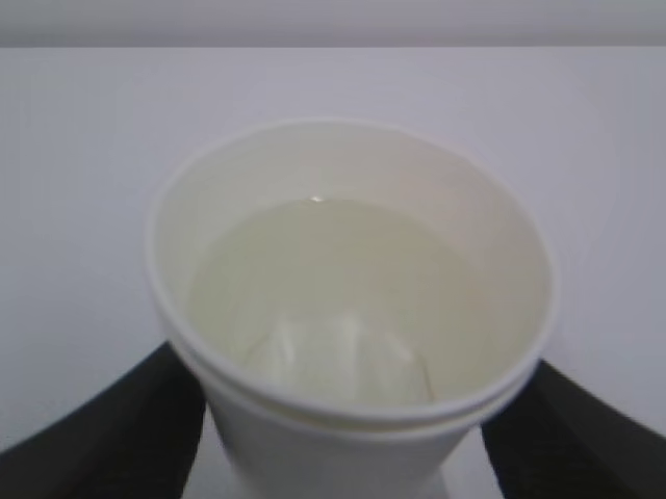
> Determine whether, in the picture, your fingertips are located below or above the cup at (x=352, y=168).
below
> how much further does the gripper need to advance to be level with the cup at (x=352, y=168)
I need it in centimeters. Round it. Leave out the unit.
2
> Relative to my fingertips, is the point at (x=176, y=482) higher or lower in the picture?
lower
